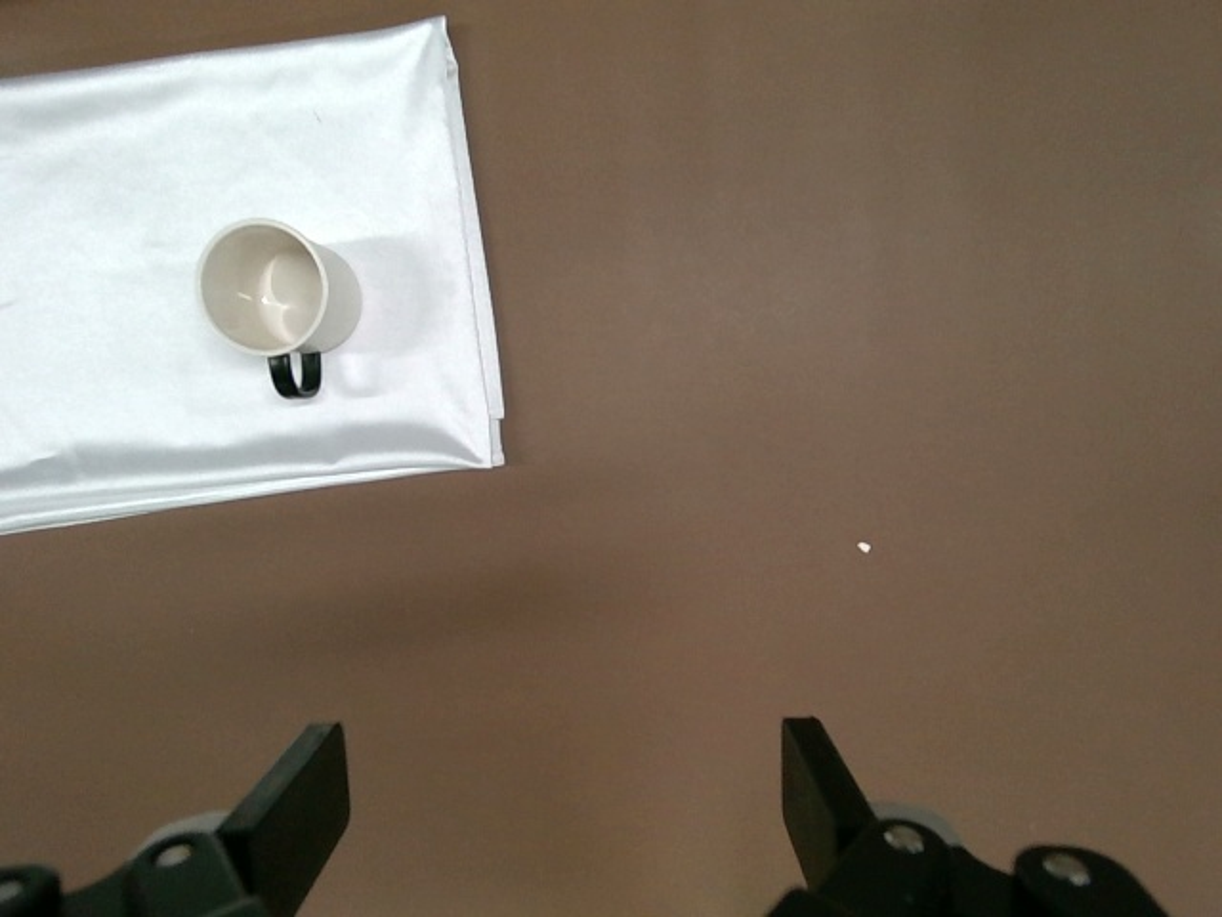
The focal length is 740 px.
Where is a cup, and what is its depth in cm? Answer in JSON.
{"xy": [281, 297], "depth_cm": 60.1}
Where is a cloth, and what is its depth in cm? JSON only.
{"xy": [134, 411], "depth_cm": 60.7}
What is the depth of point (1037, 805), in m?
0.64
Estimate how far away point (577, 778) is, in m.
0.64
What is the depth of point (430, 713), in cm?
63.9
